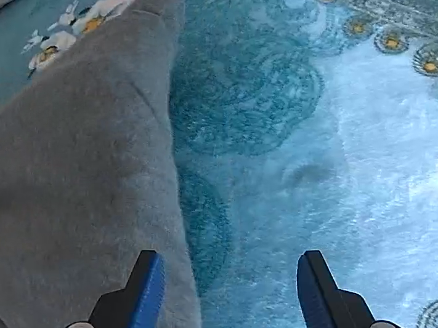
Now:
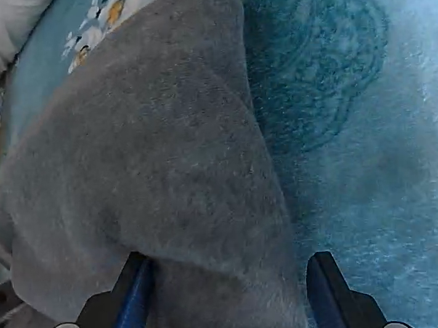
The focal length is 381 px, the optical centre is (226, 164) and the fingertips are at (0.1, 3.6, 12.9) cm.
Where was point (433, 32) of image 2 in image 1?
[350, 96]
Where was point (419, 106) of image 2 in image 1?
[334, 136]
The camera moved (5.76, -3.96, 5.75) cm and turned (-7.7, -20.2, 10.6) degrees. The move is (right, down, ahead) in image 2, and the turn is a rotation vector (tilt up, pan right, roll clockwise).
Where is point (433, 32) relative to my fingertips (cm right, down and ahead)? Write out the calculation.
In image 1: (350, 96)
Lens distortion: too large to triangulate
Depth ≈ 10.9 cm
Right of the camera ≈ 7.0 cm
Down from the camera ≈ -4.5 cm
From the fingertips = (right, down, depth) − fingertips = (7.0, -4.5, 10.9) − (0.1, 3.6, 12.9) = (6.9, -8.1, -2.0) cm
Between the fingers? no
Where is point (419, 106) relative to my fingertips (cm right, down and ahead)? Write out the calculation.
In image 1: (334, 136)
Lens distortion: too large to triangulate
Depth ≈ 11.1 cm
Right of the camera ≈ 6.2 cm
Down from the camera ≈ -1.9 cm
From the fingertips = (right, down, depth) − fingertips = (6.2, -1.9, 11.1) − (0.1, 3.6, 12.9) = (6.1, -5.5, -1.8) cm
Between the fingers? no
